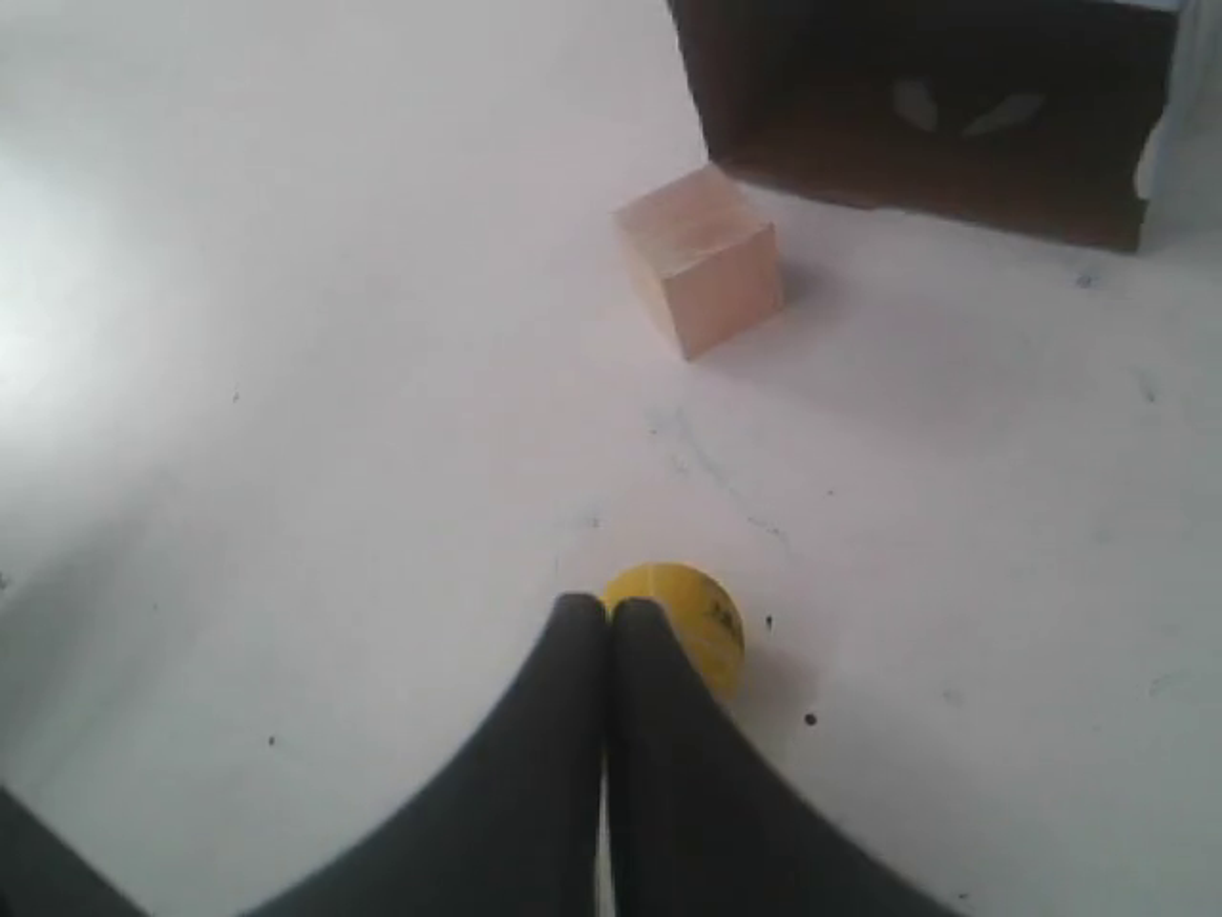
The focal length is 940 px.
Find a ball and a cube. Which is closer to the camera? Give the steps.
Ball: at (695, 614), depth ≈ 33.6 cm
Cube: at (699, 256), depth ≈ 43.1 cm
Compare the depths: 33.6 < 43.1
Closer to the camera: ball
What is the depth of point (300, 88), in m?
0.741
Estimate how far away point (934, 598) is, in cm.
36.9
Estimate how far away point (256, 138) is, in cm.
71.2
